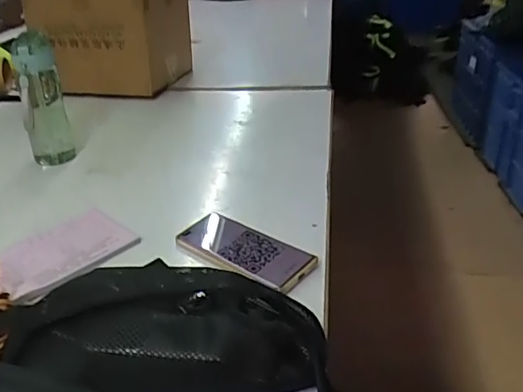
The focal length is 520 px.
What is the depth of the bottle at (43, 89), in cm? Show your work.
Opposite edges: (26, 30), (56, 165)
Actual size ~ 23.2 cm
Size in pixels = sqrt((56 - 26)**2 + (165 - 30)**2) = 138 px
Distance from the camera = focal length * actual size / size in pixels = 520 * 23.2 / 138 = 87.4 cm
